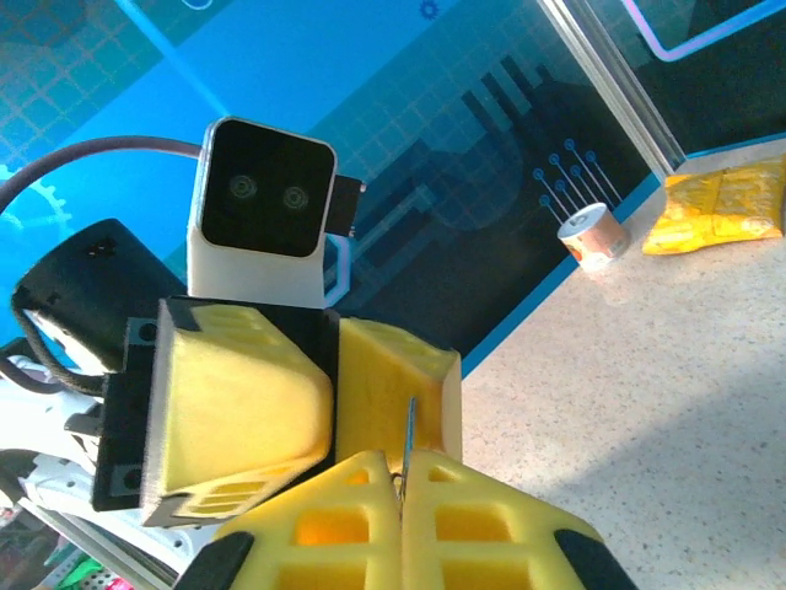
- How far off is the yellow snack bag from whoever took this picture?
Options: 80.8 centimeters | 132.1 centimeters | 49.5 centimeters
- 49.5 centimeters
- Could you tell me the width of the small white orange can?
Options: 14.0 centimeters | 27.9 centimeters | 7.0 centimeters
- 7.0 centimeters
